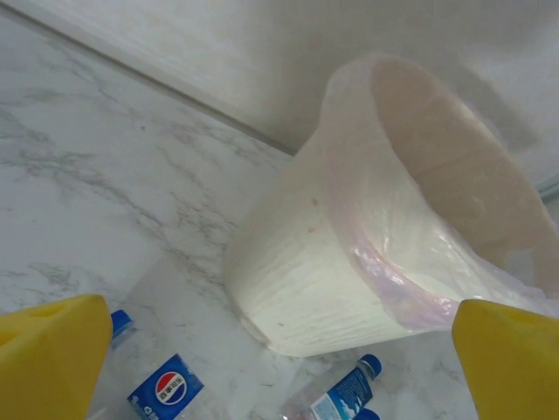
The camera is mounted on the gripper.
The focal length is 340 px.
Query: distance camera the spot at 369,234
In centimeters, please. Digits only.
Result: 24.8
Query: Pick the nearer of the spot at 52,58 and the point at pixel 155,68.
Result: spot at 52,58
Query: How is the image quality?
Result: The image is fairly well lit but a little soft and grainy.
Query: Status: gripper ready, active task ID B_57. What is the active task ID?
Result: The active task ID is B_57.
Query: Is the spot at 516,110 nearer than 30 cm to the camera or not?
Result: no
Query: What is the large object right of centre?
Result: A cream bin with a plastic liner
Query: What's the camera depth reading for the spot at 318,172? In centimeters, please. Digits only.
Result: 28.6
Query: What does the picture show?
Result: A cream bin with a clear plastic liner stands on a marble-patterned floor near some plastic bottles with blue caps, with yellow gripper fingers at the sides.
